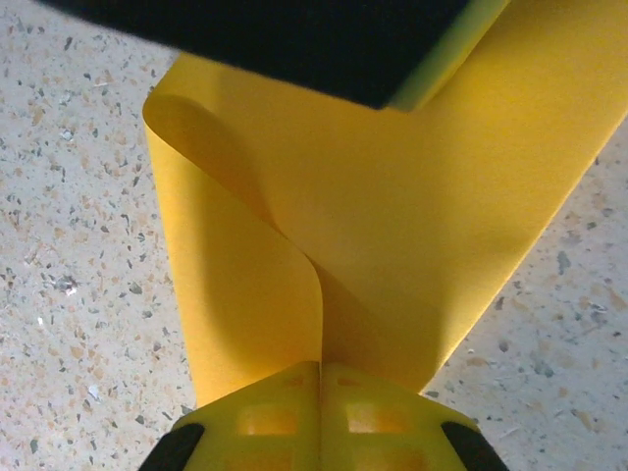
Could you tell me how far apart the spot at pixel (55, 393) and the spot at pixel (500, 409) really are? Give it in meters. -> 0.134 meters
How far is the spot at pixel (434, 152) to the spot at pixel (397, 331)? Give it in meters. -> 0.040 meters
Say the depth of the spot at pixel (397, 331). Give it in meters. -> 0.086 meters
Compute the depth of the spot at pixel (500, 409) in camera coordinates. Give it in meters. -> 0.083 meters
depth from camera for the spot at pixel (434, 152)
Give it in meters. -> 0.081 meters
